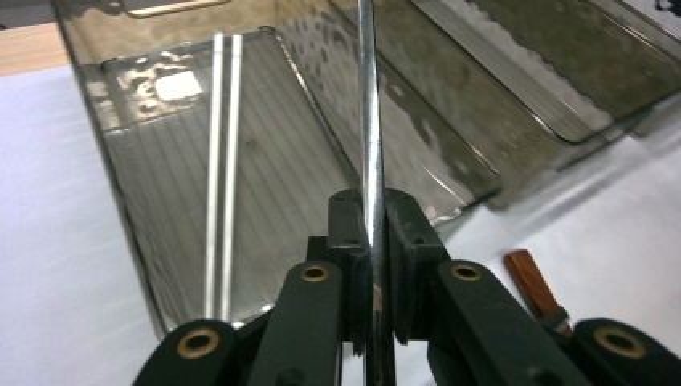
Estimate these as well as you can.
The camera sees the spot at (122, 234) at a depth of 0.20 m.
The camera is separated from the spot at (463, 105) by 0.23 m.
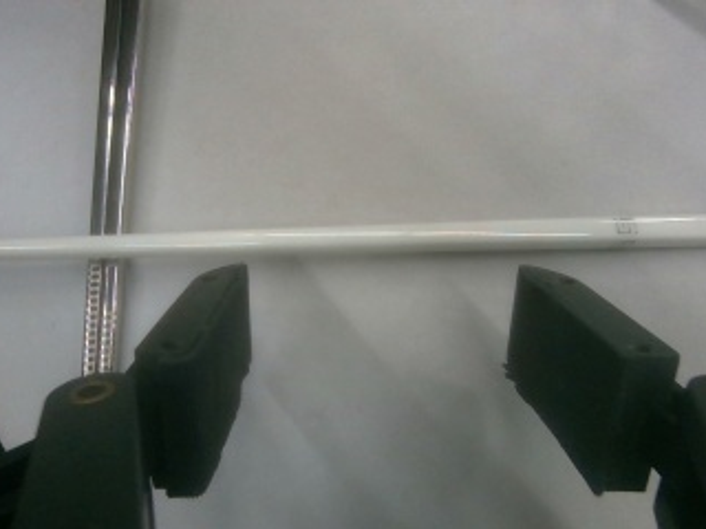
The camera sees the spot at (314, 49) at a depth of 0.15 m.
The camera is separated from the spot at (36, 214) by 0.13 m.
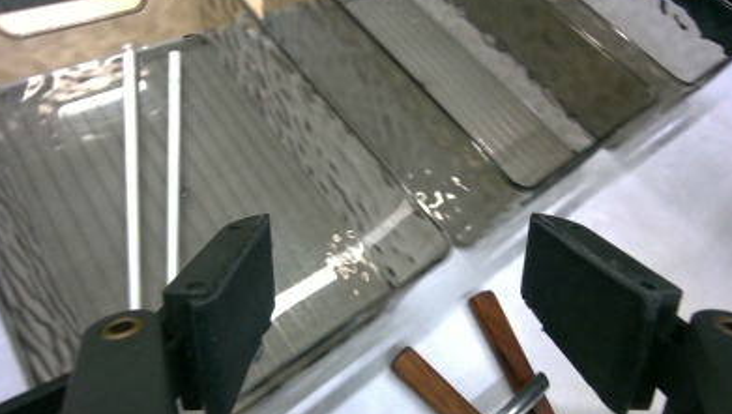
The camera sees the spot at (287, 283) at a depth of 0.23 m.
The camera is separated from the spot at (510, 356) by 0.23 m.
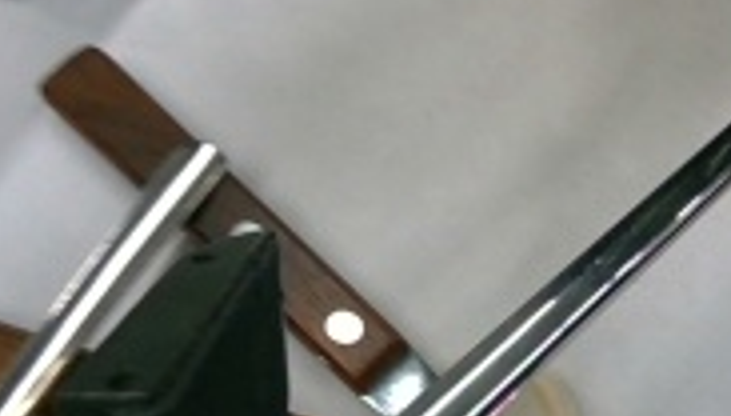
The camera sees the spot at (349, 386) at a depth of 0.16 m.
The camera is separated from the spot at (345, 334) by 0.16 m.
